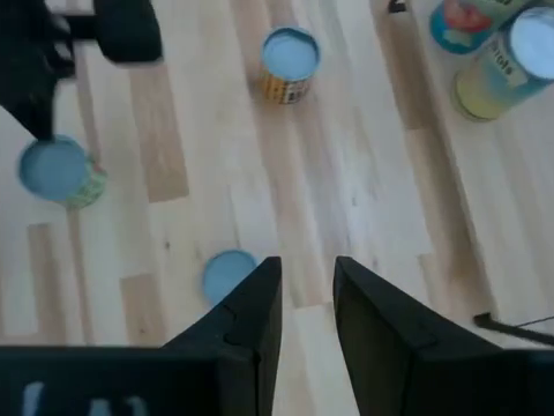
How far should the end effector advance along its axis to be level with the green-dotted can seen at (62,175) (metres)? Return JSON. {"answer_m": 0.247}
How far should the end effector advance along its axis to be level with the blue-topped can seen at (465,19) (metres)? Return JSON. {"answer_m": 0.333}
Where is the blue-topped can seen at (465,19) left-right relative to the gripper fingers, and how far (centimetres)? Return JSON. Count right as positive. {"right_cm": 18.4}
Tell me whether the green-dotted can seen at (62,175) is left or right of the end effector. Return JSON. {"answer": "left"}
